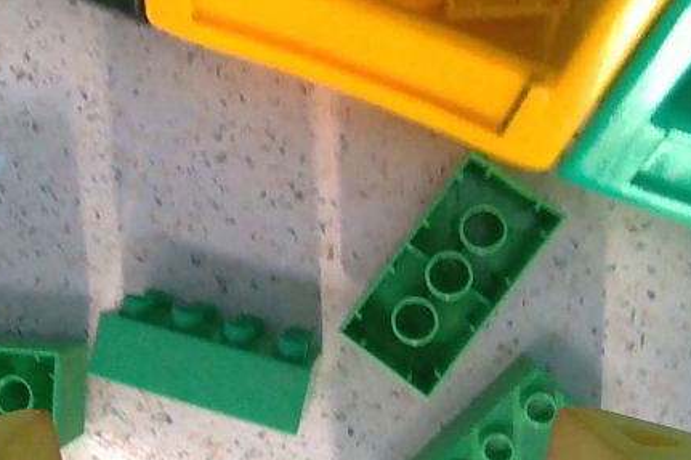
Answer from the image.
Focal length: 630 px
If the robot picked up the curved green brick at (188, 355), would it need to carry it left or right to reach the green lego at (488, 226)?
right
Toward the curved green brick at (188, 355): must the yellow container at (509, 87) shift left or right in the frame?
left
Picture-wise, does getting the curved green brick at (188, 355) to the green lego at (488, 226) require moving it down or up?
up
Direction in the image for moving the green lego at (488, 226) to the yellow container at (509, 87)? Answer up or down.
up
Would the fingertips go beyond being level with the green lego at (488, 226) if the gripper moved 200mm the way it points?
yes
